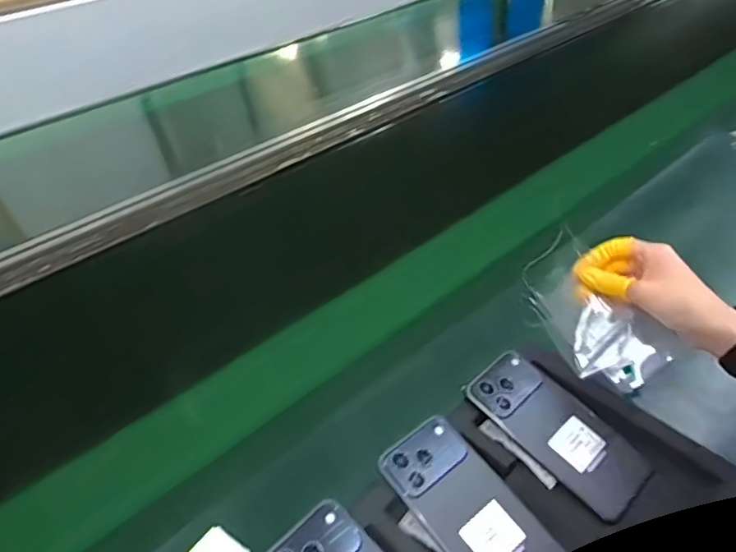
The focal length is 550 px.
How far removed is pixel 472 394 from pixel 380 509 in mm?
137

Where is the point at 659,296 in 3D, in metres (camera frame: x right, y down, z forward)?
(0.245, 0.017, 0.458)

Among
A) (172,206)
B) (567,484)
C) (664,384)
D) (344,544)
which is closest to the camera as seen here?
(344,544)

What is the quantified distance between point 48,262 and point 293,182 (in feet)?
1.251

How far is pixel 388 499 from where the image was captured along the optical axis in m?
0.448

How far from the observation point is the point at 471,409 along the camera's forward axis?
51.0 centimetres

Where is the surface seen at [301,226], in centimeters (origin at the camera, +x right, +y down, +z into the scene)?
(-11.3, -8.5, 93.5)

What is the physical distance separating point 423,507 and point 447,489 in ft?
0.085

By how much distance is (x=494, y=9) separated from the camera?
1.929m

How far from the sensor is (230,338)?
91.3 cm

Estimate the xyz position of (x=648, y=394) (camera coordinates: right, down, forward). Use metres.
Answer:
(0.303, 0.128, 0.588)

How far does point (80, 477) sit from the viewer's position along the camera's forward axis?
704 mm

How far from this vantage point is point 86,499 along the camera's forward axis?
2.278 ft

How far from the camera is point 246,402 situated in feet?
2.943

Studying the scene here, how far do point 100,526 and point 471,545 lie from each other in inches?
20.04

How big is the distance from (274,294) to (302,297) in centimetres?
4.9

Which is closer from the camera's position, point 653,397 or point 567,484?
point 567,484

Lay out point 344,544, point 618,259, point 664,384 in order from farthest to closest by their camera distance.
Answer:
point 664,384 > point 618,259 > point 344,544

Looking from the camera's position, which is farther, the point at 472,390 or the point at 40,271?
the point at 40,271

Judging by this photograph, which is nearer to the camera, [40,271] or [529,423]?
[529,423]

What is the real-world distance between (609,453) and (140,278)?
0.687m

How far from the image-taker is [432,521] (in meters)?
0.435

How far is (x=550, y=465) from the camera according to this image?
479 mm
